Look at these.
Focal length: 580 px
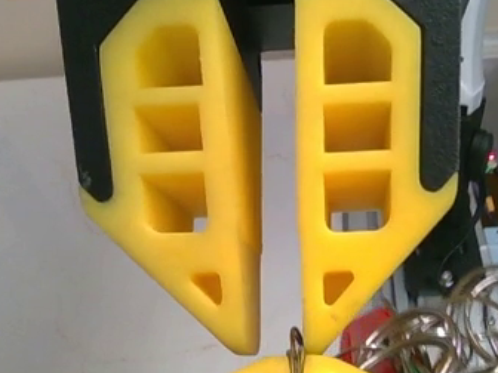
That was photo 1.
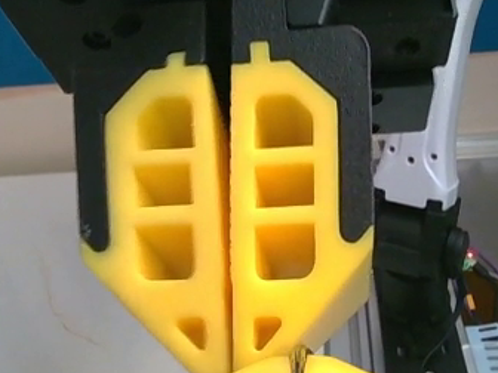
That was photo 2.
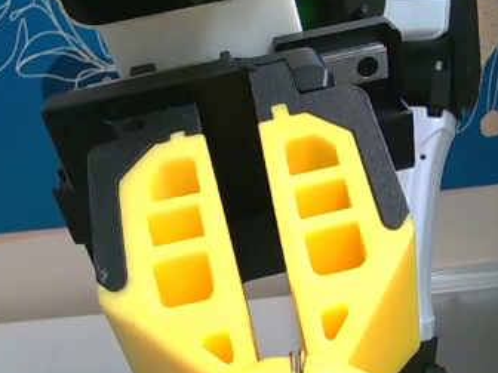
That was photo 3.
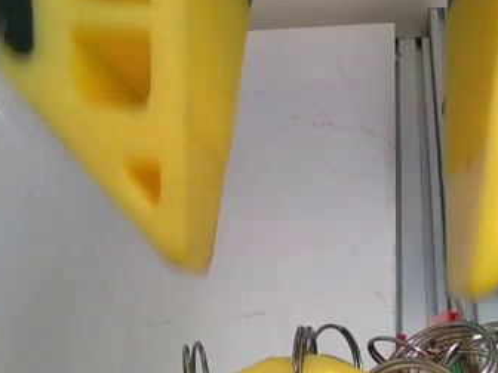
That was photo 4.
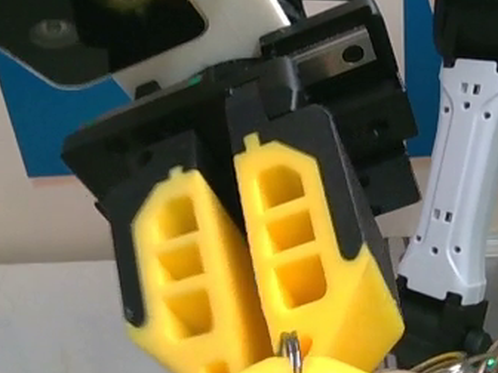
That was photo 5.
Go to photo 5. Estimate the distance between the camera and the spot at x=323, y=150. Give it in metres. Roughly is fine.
0.13 m

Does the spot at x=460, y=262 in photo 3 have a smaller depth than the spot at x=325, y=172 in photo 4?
No

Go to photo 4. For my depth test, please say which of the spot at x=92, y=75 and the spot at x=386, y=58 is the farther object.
The spot at x=386, y=58

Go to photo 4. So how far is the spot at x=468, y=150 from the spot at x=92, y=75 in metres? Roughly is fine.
0.05 m

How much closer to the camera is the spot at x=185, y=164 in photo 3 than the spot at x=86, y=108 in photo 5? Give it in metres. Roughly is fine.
0.68 m

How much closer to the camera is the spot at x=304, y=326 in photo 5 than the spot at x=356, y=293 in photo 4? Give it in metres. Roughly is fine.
0.37 m

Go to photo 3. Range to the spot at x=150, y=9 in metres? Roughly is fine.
0.13 m

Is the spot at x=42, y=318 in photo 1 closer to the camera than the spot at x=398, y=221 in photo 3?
No

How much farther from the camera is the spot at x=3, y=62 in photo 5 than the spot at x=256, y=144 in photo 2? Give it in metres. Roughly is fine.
0.69 m

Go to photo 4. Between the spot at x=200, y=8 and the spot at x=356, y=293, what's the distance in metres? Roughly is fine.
0.44 m

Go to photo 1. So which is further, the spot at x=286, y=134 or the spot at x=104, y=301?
The spot at x=286, y=134

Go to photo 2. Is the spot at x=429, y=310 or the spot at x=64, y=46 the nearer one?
The spot at x=64, y=46

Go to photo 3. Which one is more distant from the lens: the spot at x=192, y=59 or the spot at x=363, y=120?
The spot at x=192, y=59

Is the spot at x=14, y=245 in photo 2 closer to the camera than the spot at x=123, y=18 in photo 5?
No

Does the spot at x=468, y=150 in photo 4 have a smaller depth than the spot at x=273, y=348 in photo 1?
Yes

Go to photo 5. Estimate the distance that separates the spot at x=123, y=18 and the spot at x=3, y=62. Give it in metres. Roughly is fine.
0.74 m

